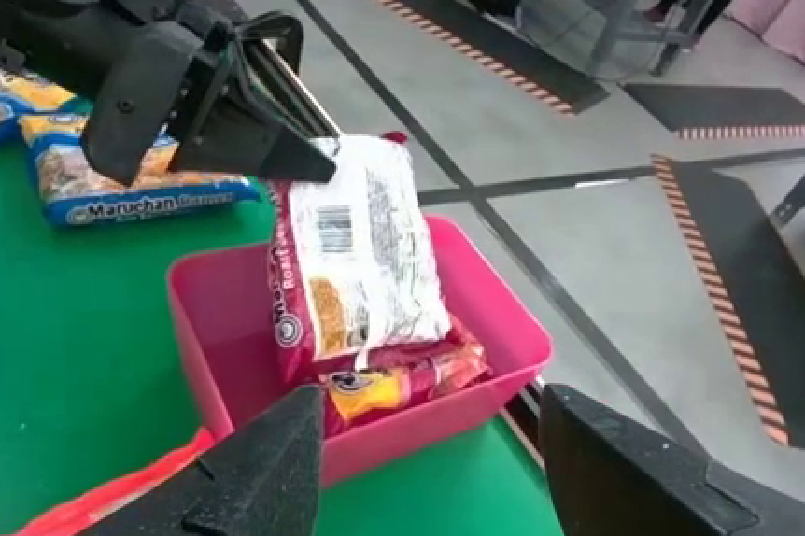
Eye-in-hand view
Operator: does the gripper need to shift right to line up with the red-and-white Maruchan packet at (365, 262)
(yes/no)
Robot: no
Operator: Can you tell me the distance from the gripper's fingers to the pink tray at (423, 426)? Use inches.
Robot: 8.3 in
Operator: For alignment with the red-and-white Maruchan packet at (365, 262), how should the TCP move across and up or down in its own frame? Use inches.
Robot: 0.9 in to the left / 1.2 in down
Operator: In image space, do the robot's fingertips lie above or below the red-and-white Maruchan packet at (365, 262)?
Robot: below
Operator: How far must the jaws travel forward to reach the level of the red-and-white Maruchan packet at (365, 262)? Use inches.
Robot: 8.2 in
